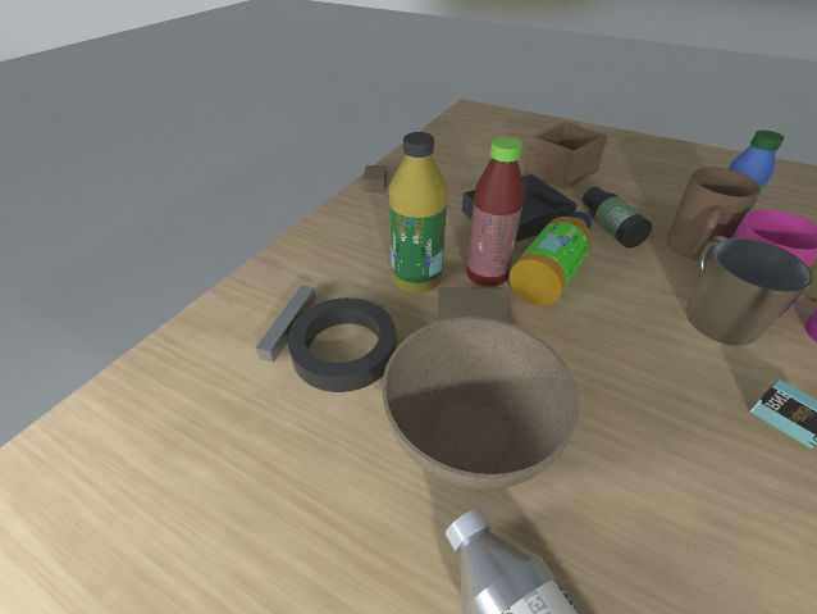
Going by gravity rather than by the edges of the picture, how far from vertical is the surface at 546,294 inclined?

0°.

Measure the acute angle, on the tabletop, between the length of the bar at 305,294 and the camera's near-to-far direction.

17°.

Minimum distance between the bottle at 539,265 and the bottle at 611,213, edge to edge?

35 mm.

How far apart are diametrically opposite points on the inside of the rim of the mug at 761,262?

82 mm.

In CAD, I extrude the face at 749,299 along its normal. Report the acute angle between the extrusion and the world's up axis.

87°.

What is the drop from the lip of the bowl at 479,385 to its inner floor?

71 mm.

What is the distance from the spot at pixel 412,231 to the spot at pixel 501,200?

97 mm.

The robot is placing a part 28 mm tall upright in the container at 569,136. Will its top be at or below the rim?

Yep.

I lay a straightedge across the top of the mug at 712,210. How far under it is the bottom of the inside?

93 mm.

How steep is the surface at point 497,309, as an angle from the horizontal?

0°.

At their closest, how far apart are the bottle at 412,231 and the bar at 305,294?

95 mm.

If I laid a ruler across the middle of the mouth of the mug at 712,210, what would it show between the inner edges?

70 mm.

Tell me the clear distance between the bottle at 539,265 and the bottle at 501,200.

9 mm.

